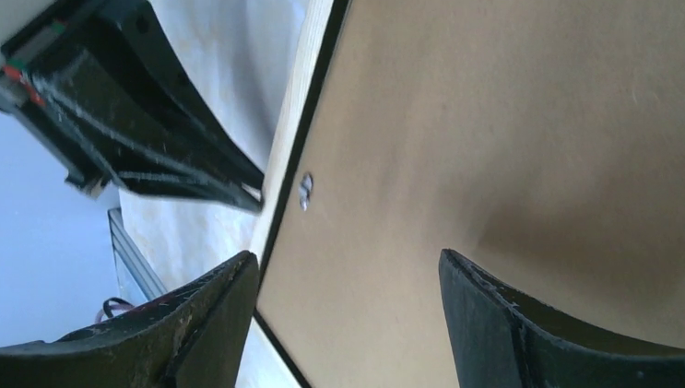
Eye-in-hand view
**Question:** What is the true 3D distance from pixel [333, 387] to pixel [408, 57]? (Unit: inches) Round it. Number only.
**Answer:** 8

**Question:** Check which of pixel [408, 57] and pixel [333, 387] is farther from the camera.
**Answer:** pixel [333, 387]

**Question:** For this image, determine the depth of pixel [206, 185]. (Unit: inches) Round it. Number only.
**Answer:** 9

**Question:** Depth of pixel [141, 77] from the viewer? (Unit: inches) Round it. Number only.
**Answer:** 8

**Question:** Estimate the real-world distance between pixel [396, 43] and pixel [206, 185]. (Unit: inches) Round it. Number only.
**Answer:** 5

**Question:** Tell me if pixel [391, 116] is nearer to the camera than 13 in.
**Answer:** yes

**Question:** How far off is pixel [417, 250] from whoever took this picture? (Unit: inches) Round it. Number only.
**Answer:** 7

